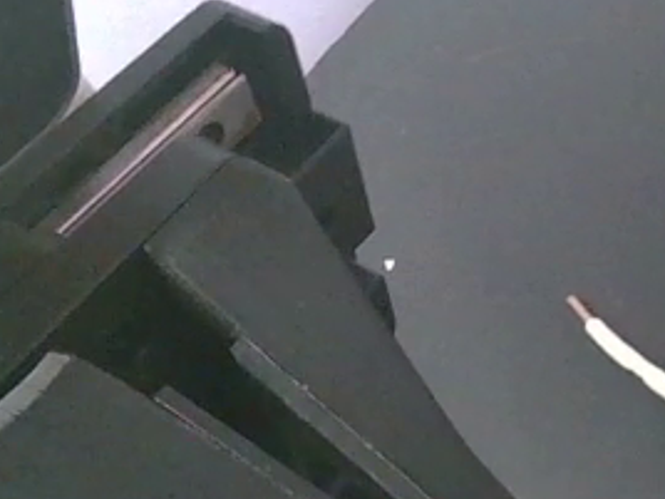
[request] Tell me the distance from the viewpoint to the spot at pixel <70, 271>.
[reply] 121 millimetres
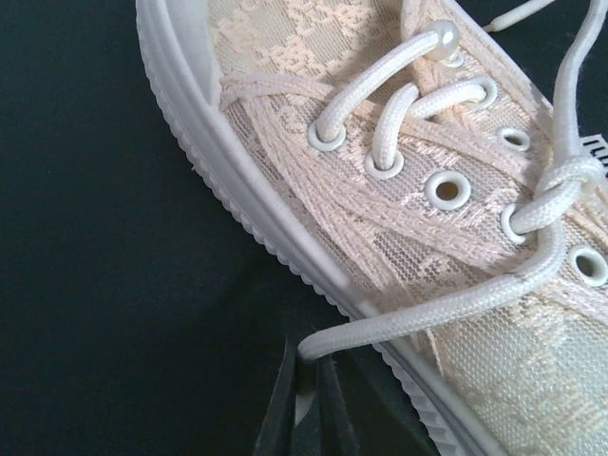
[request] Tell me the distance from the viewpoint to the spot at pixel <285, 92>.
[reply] 90 millimetres
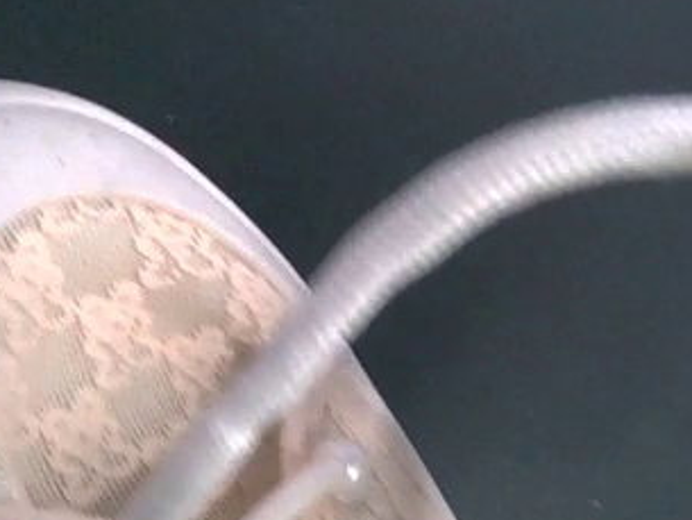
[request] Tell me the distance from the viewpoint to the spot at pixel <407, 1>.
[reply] 303 millimetres
